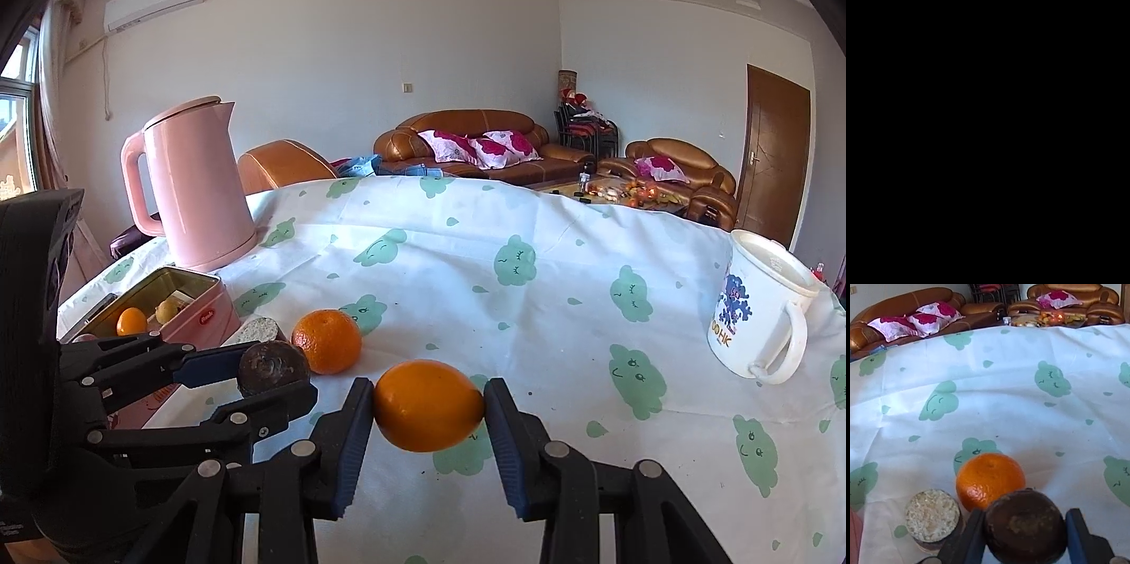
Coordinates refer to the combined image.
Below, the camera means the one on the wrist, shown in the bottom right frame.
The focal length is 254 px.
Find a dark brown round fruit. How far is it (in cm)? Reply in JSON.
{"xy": [1026, 533], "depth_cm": 10.2}
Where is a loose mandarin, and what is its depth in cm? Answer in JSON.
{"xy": [990, 480], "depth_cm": 15.5}
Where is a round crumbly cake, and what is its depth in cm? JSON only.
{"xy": [931, 516], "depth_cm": 13.5}
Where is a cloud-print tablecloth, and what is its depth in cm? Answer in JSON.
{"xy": [1016, 399], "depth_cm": 28.5}
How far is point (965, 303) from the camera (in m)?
3.305
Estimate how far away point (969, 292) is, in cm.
364.2
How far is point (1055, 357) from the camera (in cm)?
33.3
